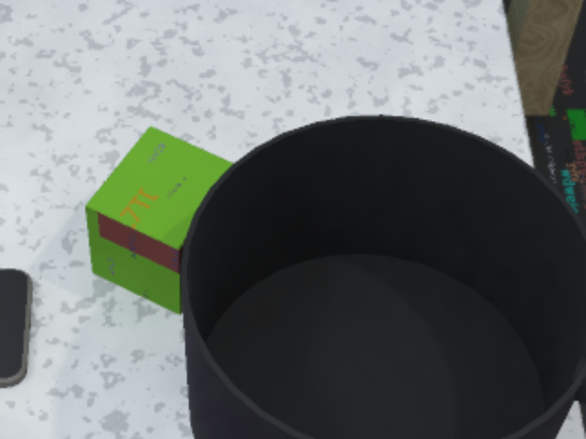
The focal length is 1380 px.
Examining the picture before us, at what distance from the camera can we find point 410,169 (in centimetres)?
73.1

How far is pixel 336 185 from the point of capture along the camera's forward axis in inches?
29.11

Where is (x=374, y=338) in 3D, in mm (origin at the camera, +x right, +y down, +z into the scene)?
(45, 65, 754)

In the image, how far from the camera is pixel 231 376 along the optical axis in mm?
734

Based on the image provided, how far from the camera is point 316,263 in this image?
2.568ft

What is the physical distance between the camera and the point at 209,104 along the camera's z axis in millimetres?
859

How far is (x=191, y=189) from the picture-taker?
73.6 cm

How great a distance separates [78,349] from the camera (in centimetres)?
74.4

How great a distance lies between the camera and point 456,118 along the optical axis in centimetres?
86.3

